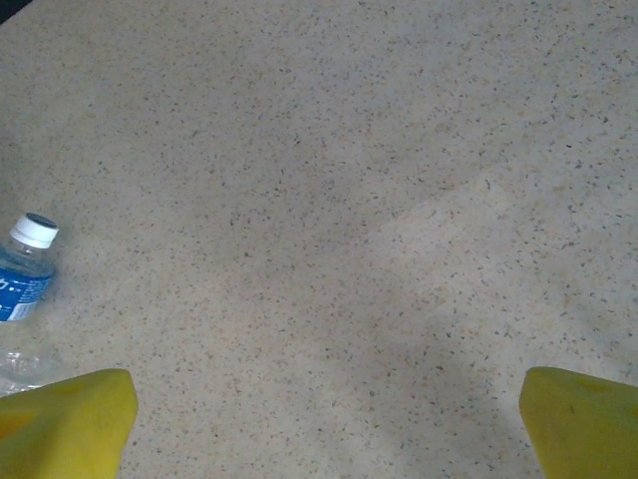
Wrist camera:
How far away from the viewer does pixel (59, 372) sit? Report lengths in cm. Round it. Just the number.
35
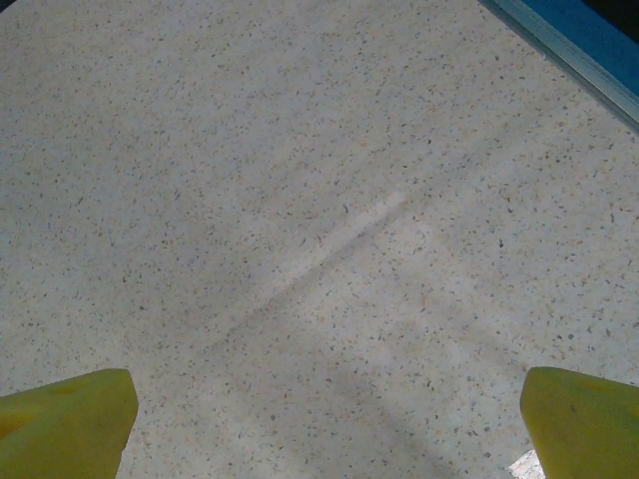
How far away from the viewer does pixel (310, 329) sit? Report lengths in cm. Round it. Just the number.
30
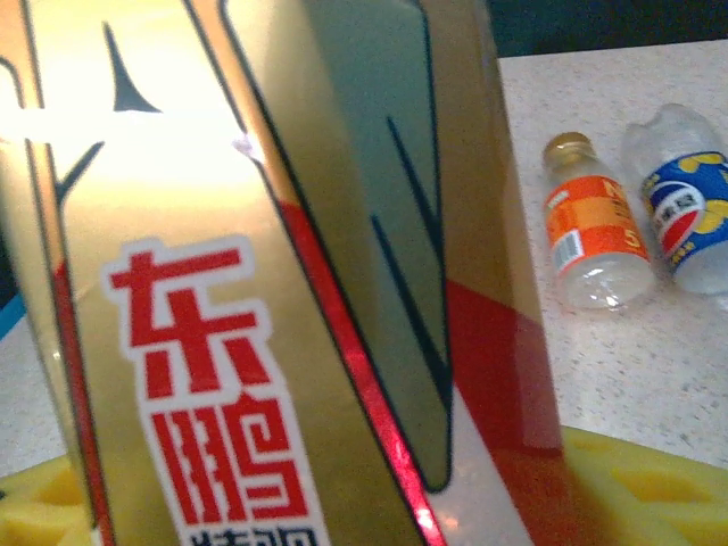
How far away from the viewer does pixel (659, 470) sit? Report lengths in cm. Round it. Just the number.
6
